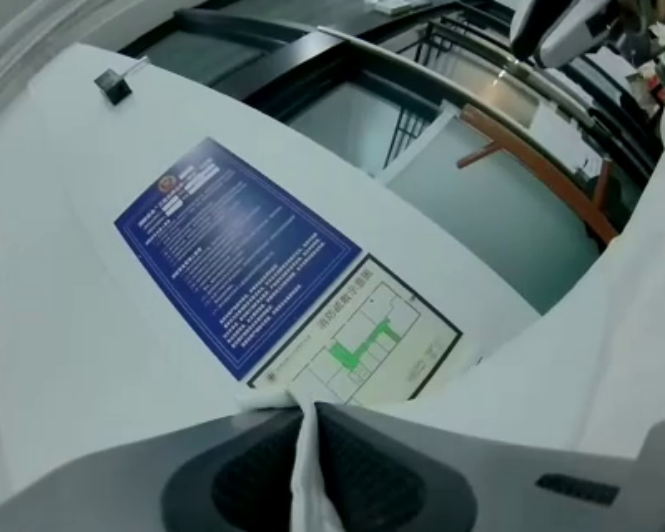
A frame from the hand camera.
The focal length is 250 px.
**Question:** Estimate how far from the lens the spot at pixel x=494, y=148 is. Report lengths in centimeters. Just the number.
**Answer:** 41.5

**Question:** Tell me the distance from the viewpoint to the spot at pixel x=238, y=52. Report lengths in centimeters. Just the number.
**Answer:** 152.6

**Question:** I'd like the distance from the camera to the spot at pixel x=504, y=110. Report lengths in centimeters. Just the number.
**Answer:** 115.1

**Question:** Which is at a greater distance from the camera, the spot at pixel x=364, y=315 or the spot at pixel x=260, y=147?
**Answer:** spot at pixel x=260, y=147

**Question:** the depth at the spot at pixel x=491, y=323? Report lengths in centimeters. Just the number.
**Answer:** 40.8

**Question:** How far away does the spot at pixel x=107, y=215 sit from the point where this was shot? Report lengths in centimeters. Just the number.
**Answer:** 45.7

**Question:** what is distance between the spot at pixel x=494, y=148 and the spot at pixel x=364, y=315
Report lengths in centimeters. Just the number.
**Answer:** 39.2

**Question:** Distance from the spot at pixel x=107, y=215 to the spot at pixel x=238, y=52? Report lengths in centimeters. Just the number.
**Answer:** 186.3

